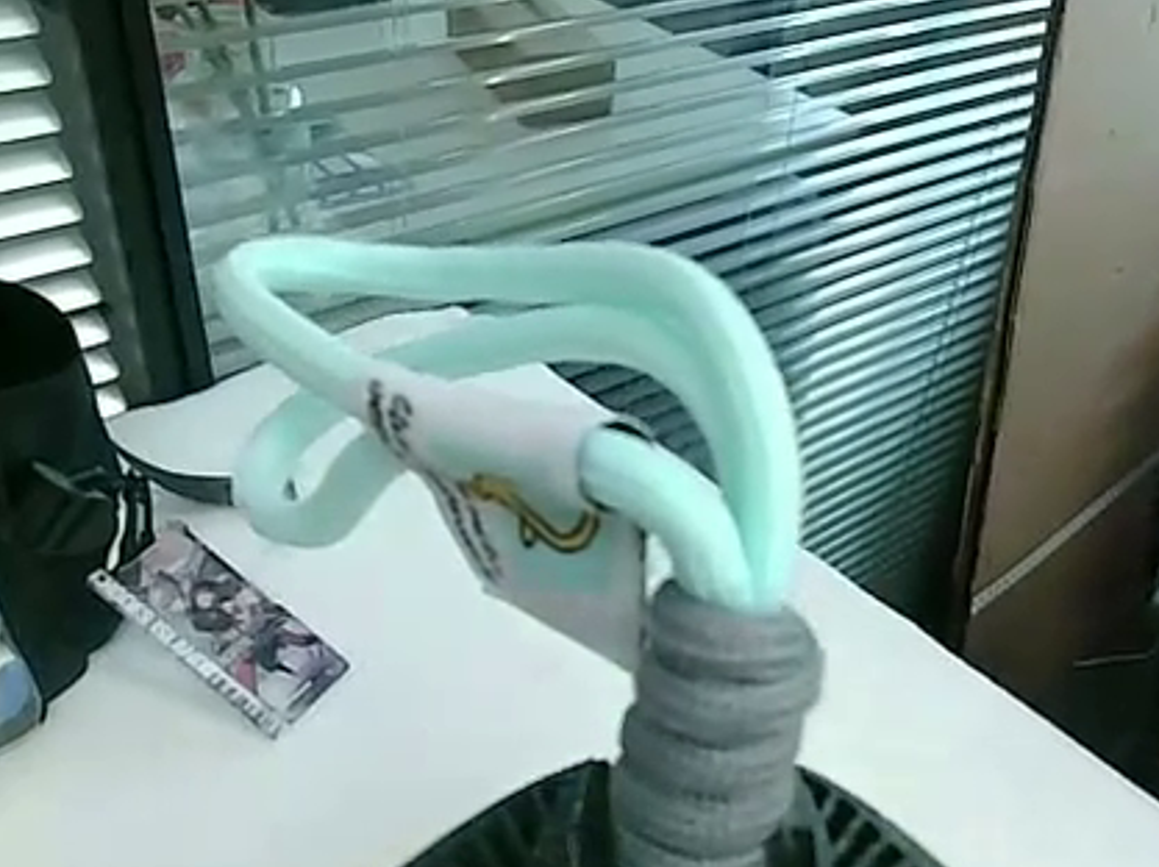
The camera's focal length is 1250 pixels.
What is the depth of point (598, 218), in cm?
85.7
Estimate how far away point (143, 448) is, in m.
0.62
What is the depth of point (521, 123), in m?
0.78
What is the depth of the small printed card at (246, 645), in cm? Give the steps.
Real size ≈ 9.9 cm
Endpoints: (139, 557), (314, 702)
Size in pixels = √((314 - 139)² + (702 - 557)²) = 227 px
Distance from the camera = focal length · real size / size in pixels = 1250 · 9.9 / 227 = 54.5 cm
